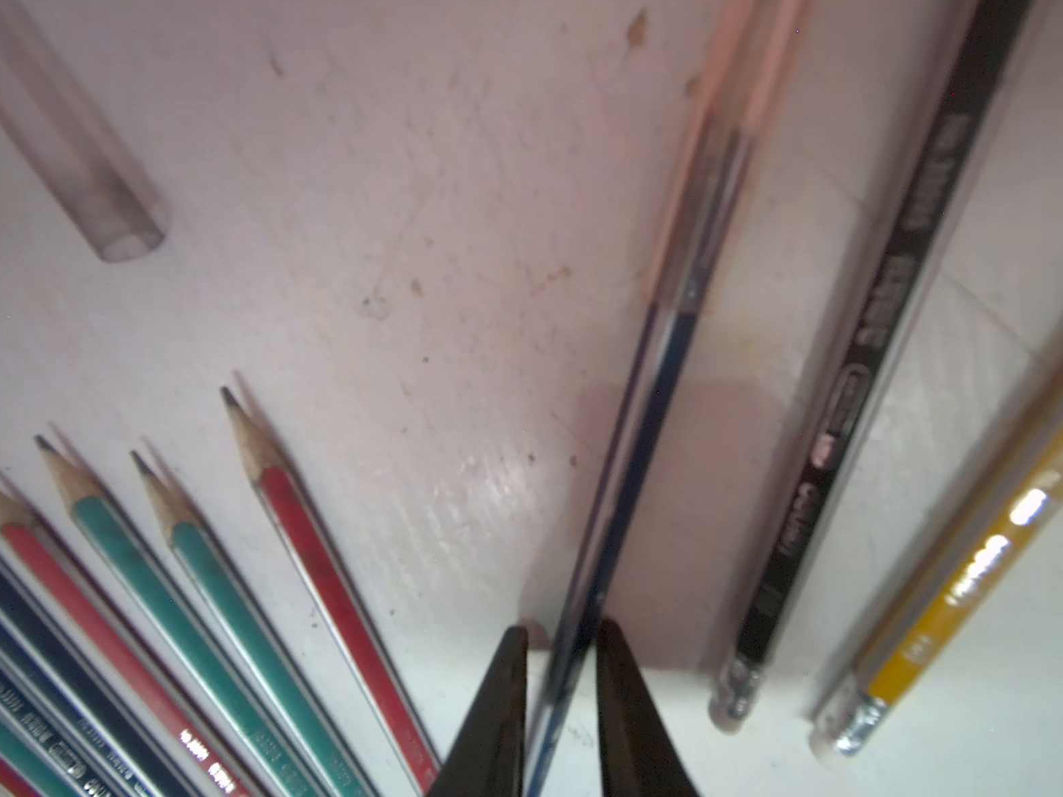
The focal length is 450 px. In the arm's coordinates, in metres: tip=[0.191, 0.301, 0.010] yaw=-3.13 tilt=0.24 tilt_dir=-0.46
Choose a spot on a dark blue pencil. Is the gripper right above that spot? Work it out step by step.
Dark blue pencil: at (38, 663)
Where the gripper would land: (568, 649)
Offset right in the picture ~ -0.166 m
Offset up in the picture ~ -0.042 m
Picture right, in the arm's axes = (cos(yaw), sin(yaw)) = (cos(-3.13), sin(-3.13)) = (-1.000, -0.012)
Picture up, in the arm's axes = (-sin(yaw), cos(yaw)) = (0.012, -1.000)
Move = offset right * picture right + offset up * picture up = -0.166 * (-1.000, -0.012) + (-0.042) * (0.012, -1.000) = (0.165, 0.044) m
Goal = tip + move = (0.191, 0.301) + (0.165, 0.044) = (0.356, 0.345) m
Distance to move = sqrt(0.165**2 + 0.044**2) = 0.171 m
Lined up (within 0.02 m)? 0.171 >= 0.02, so no
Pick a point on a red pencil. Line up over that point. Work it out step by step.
Red pencil: at (277, 488)
Where the gripper would land: (568, 649)
Offset right in the picture ~ -0.063 m
Offset up in the picture ~ 0.029 m
Picture right, in the arm's axes = (cos(yaw), sin(yaw)) = (cos(-3.13), sin(-3.13)) = (-1.000, -0.012)
Picture up, in the arm's axes = (-sin(yaw), cos(yaw)) = (0.012, -1.000)
Move = offset right * picture right + offset up * picture up = -0.063 * (-1.000, -0.012) + 0.029 * (0.012, -1.000) = (0.063, -0.028) m
Goal = tip + move = (0.191, 0.301) + (0.063, -0.028) = (0.254, 0.273) m
Distance to move = sqrt(0.063**2 + (-0.028)**2) = 0.069 m
Already lined up (within 0.02 m)? 0.069 >= 0.02, so no
